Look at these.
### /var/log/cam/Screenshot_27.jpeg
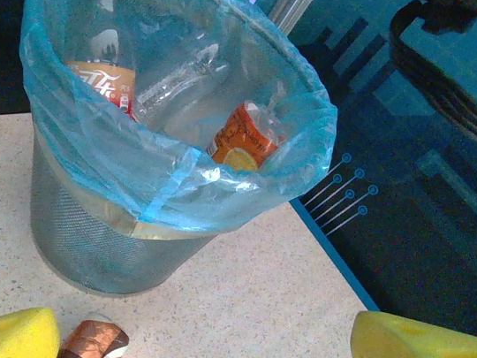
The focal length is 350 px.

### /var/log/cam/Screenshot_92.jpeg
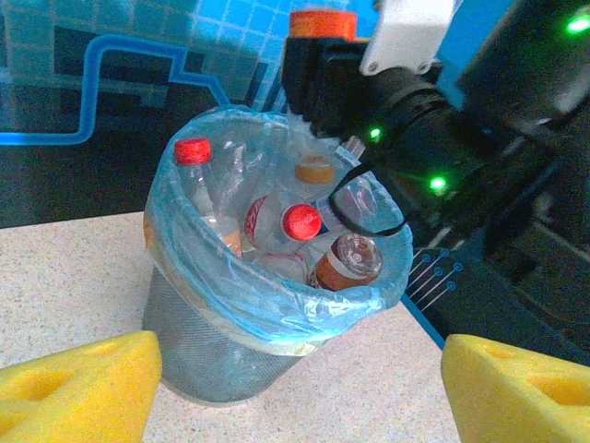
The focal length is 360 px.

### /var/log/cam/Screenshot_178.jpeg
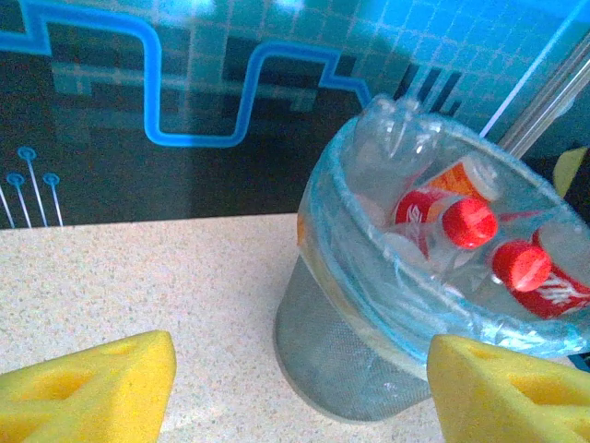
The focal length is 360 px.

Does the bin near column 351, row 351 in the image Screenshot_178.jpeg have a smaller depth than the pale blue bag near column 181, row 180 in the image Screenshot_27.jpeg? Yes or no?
No.
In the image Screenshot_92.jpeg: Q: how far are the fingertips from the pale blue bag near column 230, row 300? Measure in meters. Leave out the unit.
0.198
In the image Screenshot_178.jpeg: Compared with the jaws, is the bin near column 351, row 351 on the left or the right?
right
